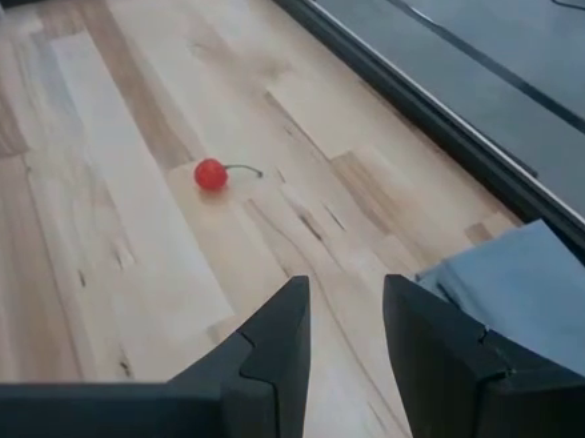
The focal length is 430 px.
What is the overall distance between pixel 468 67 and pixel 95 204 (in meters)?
2.022

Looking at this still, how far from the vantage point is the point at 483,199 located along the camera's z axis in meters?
0.347

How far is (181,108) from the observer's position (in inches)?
16.67

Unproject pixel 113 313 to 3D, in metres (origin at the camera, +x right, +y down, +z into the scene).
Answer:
(-0.118, 0.062, 0.290)

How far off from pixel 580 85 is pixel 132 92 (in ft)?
6.899

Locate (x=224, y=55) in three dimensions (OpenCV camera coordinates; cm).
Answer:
(-7.5, -18.2, 48.2)

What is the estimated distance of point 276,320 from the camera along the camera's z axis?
7.9cm

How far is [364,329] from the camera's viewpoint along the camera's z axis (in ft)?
0.918

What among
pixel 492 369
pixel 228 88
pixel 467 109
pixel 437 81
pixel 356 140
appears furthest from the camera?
pixel 437 81

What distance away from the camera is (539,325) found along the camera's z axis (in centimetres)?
25.7

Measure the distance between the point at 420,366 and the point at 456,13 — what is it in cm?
263.5

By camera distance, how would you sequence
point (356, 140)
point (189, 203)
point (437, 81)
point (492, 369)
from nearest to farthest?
1. point (492, 369)
2. point (189, 203)
3. point (356, 140)
4. point (437, 81)

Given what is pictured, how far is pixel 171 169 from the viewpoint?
1.220ft

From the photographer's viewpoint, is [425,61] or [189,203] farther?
[425,61]

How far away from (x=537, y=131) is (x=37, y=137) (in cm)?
179.0

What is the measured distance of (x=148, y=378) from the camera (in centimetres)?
26.3

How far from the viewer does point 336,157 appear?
37.9 cm

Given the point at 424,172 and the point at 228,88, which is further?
the point at 228,88

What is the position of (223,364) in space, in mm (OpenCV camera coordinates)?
(-10, 21, 63)

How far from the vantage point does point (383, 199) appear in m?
0.348

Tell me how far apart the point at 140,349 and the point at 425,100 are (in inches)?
12.64

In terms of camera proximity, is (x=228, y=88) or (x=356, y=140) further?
(x=228, y=88)

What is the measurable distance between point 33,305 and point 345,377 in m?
0.211
